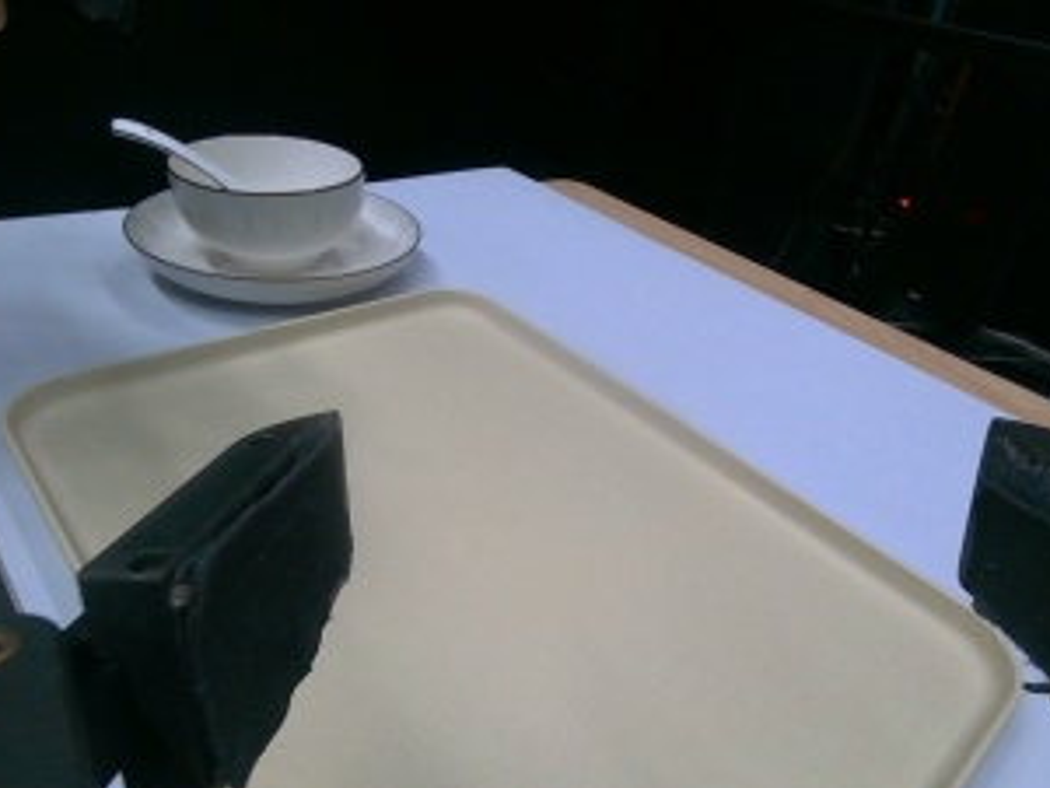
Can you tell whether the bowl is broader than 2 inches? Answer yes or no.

yes

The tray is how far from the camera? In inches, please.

11.2 inches

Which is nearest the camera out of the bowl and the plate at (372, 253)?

the bowl

